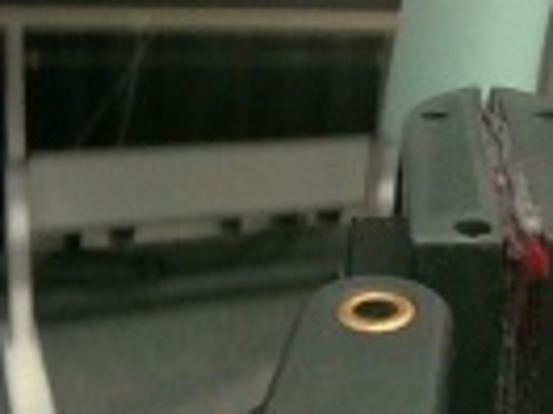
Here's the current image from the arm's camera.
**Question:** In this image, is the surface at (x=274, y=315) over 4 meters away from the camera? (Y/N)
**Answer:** N

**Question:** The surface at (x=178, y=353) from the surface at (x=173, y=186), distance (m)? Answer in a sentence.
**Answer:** Taking depth into account, the surface at (x=178, y=353) and the surface at (x=173, y=186) are 0.33 meters apart.

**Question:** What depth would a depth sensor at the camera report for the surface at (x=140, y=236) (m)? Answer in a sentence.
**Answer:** The camera is separated from the surface at (x=140, y=236) by 2.30 meters.

